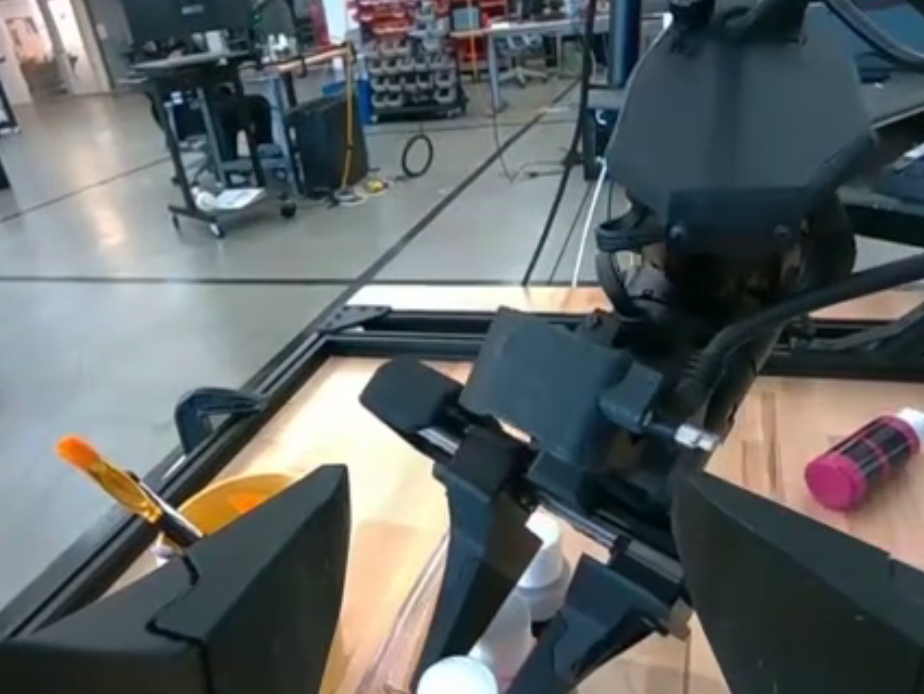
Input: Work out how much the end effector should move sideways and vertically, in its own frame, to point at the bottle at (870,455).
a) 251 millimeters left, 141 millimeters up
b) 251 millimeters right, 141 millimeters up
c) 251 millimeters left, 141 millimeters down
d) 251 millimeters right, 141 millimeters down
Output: d
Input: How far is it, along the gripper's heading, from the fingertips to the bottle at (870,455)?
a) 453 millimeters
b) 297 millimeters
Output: b
